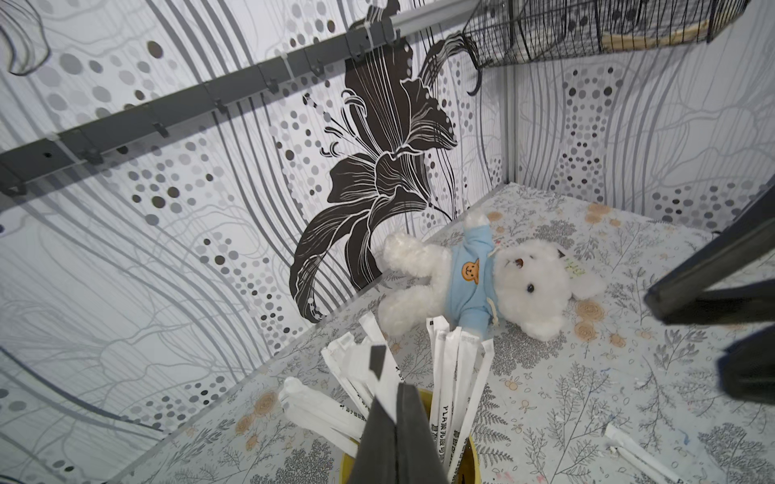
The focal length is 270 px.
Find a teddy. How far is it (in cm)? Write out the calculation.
Location: (488, 283)
Opposite edges: (400, 271), (569, 279)
Size in pixels = √((569 - 400)² + (279 - 271)²) = 169 px
True size ≈ 27.3 cm
Depth = focal length × true size / size in pixels = 270 × 27.3 / 169 = 43.6 cm
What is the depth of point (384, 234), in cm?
64.0
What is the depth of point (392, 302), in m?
0.47
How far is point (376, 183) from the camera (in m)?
0.59
